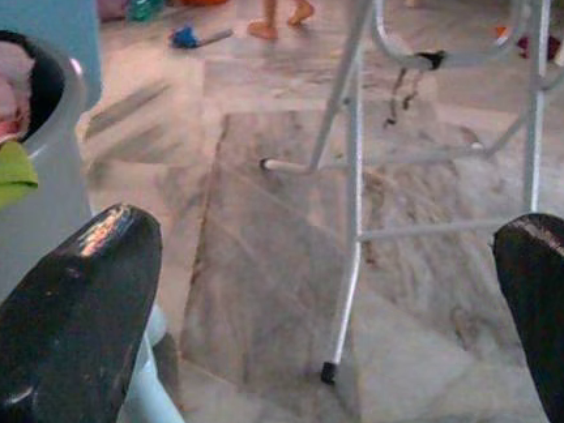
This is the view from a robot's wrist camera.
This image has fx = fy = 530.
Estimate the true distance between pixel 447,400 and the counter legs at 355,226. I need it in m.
Approximately 0.314 metres
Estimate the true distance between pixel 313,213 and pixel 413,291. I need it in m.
Approximately 0.275 metres
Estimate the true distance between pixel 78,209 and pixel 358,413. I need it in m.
Approximately 0.581 metres
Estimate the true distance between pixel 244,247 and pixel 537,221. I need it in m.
Approximately 0.987 metres
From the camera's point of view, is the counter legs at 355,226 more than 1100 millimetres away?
No
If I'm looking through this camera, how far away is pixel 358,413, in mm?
Approximately 831 millimetres
